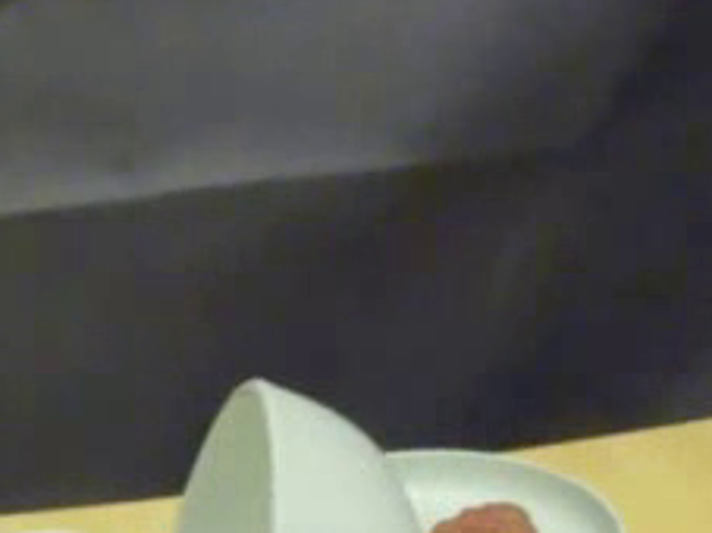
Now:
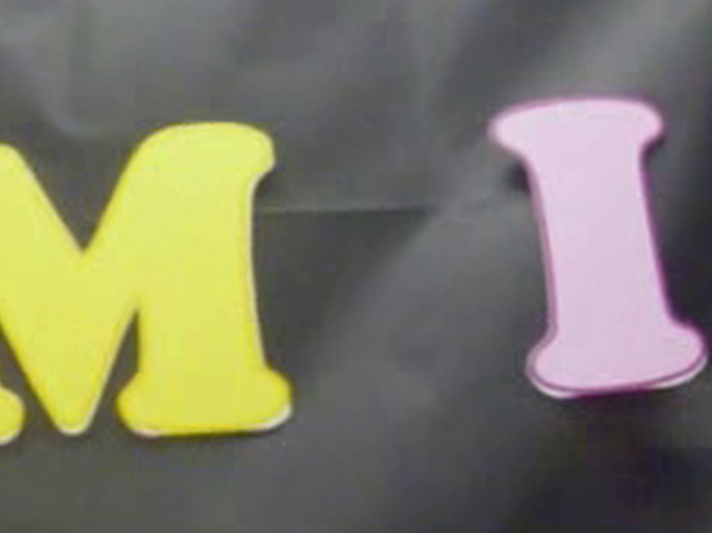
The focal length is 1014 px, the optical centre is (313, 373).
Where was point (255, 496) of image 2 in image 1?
[335, 33]
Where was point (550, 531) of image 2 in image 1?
[681, 78]
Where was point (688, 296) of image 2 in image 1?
out of view
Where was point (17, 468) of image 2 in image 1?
[20, 23]
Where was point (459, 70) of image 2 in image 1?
out of view
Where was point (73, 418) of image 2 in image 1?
out of view
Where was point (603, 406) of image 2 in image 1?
out of view
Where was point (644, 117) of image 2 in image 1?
out of view
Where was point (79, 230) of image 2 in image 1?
out of view
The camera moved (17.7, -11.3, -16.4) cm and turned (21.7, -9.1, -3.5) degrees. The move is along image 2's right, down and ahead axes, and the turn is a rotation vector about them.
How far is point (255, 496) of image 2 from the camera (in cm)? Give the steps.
In image 1: (335, 33)
Lens distortion: too large to triangulate
Depth by eye ~ 83.9 cm
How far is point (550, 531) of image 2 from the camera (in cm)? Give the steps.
In image 1: (681, 78)
Lens distortion: too large to triangulate
Depth by eye ~ 84.3 cm
